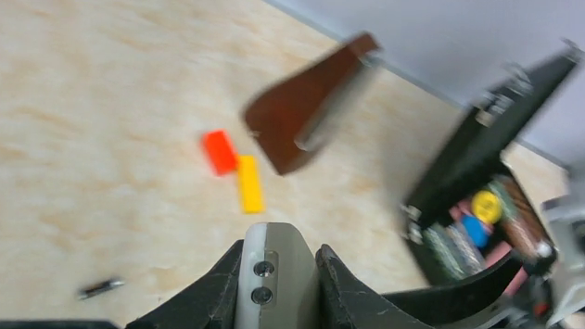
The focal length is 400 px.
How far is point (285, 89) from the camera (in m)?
0.471
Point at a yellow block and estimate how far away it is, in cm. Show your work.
Location: (247, 160)
Opposite edges: (246, 156), (254, 212)
Size in pixels = √((254 - 246)² + (212 - 156)²) = 57 px
Real size ≈ 7.5 cm
Depth = focal length × real size / size in pixels = 400 × 7.5 / 57 = 52.6 cm
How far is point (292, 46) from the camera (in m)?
0.637
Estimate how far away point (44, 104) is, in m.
0.438
